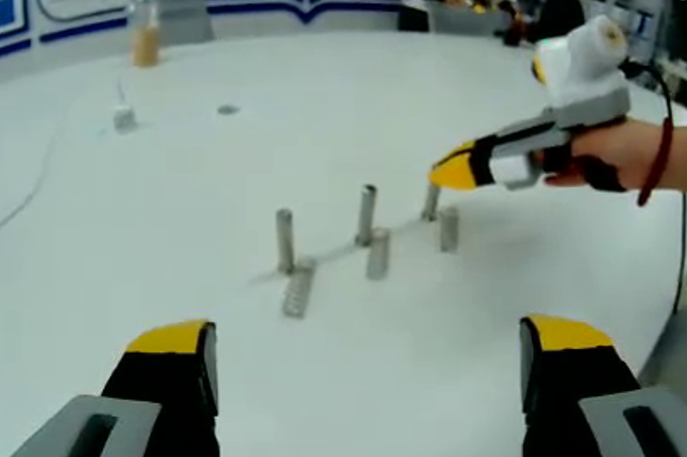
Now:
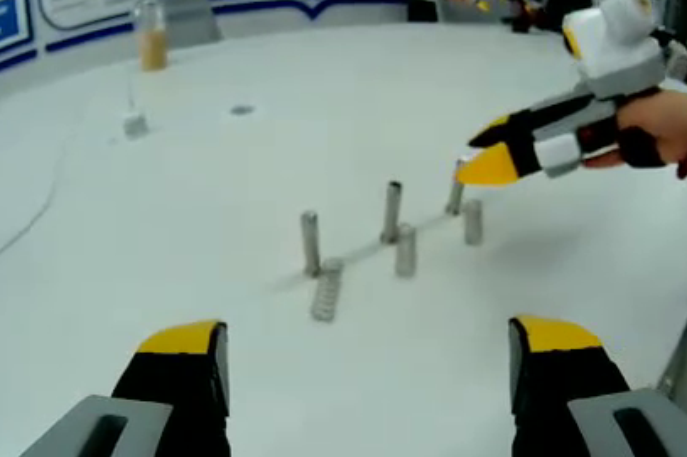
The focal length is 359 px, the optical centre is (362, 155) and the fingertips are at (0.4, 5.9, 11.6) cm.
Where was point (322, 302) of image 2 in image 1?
[294, 299]
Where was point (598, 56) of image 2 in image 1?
[562, 87]
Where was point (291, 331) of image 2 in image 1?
[263, 327]
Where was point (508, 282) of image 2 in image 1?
[484, 289]
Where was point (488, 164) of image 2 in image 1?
[449, 174]
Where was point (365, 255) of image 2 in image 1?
[339, 255]
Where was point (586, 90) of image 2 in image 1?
[550, 117]
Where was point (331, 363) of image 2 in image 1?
[301, 359]
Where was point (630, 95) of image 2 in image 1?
[590, 125]
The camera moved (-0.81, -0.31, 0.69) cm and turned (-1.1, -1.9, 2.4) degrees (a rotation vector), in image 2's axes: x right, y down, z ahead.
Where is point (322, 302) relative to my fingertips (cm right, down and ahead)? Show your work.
In image 1: (294, 299)
Lens distortion: small
Corrected for the turn = (294, 299) rotated by (1.1, 1.9, -2.4) degrees = (313, 293)
Disparity in x = 313 - 322 = -9 px, too small to triangulate
Depth ~ 24.0 cm
Right of the camera ~ -2.8 cm
Down from the camera ~ 10.5 cm
Offset = (right, down, depth) - fingertips = (-2.8, 10.5, 24.0) - (0.4, 5.9, 11.6) = (-3.2, 4.6, 12.4) cm
Between the fingers? no
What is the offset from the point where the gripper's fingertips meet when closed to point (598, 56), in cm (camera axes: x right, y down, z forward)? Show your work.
In image 1: (562, 87)
Lens distortion: too large to triangulate
Depth ~ 19.9 cm
Right of the camera ~ 16.0 cm
Down from the camera ~ -6.8 cm
Offset = (right, down, depth) - fingertips = (16.0, -6.8, 19.9) - (0.4, 5.9, 11.6) = (15.6, -12.7, 8.3) cm
Between the fingers? no
